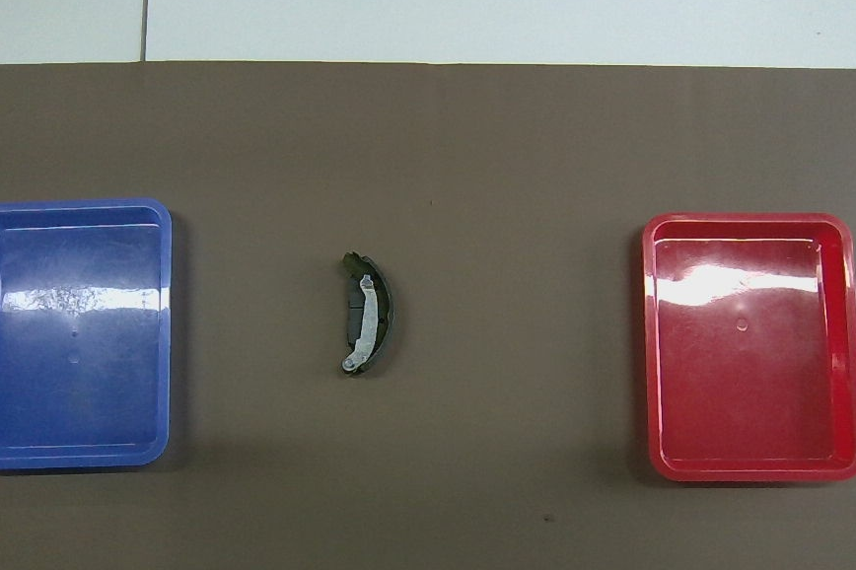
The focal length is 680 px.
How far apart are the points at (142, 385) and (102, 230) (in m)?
0.21
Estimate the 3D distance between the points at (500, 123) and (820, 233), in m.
0.43
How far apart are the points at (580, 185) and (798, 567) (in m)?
0.55
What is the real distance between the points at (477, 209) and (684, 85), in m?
0.32
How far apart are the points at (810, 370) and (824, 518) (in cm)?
18.5
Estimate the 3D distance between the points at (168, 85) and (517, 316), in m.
0.55
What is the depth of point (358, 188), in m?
0.88
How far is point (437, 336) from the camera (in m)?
0.86
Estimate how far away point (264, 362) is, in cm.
85.3
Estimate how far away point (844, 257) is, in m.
0.84
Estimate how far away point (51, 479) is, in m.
0.84
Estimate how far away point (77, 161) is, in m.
0.89
